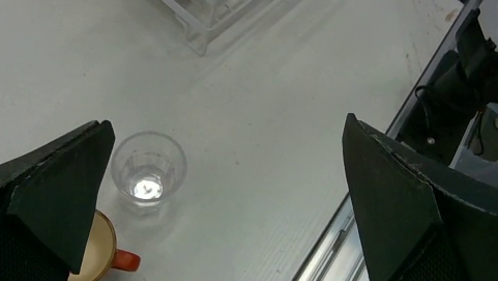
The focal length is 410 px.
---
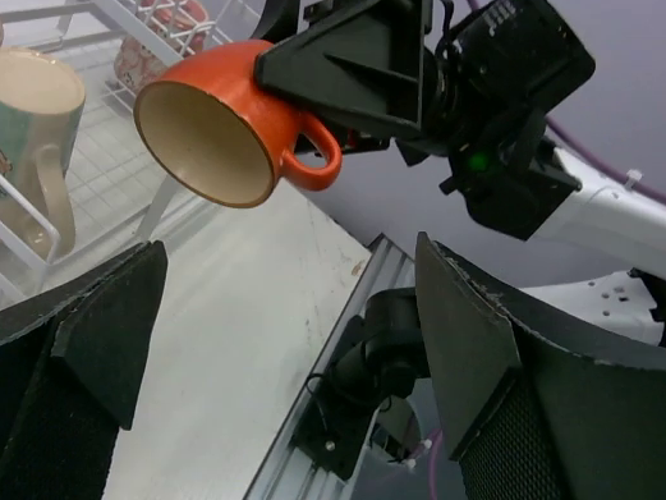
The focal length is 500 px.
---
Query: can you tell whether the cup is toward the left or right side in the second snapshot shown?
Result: left
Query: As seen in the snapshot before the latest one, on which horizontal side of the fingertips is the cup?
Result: left
